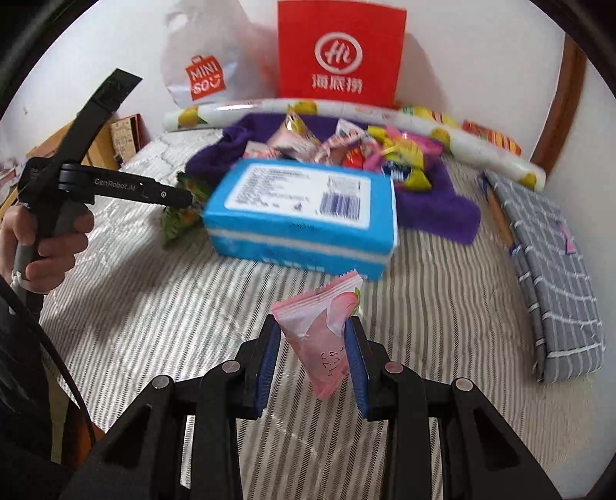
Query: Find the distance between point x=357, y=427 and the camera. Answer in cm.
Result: ~13.8 centimeters
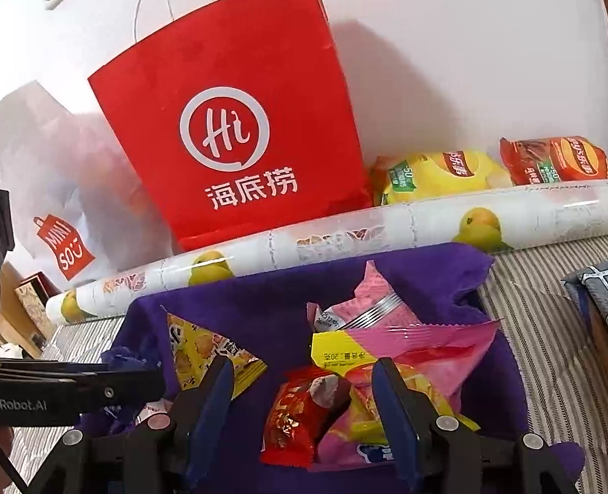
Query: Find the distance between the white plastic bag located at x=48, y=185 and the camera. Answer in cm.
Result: ~25.2 centimeters
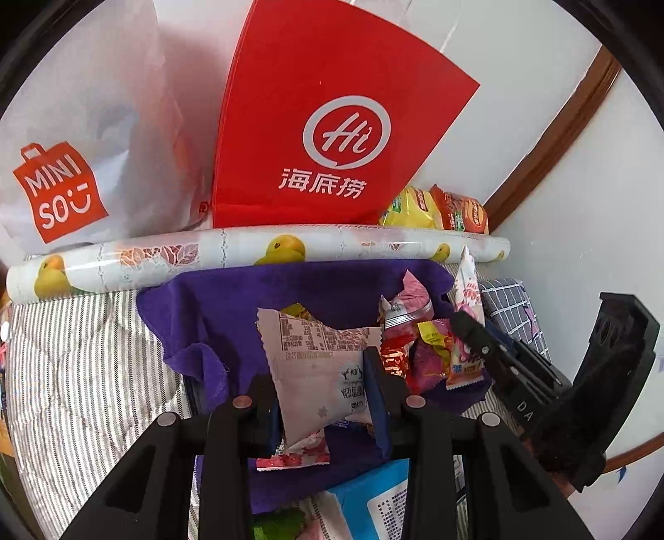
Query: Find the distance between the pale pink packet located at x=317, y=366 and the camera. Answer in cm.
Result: ~9.7 centimeters
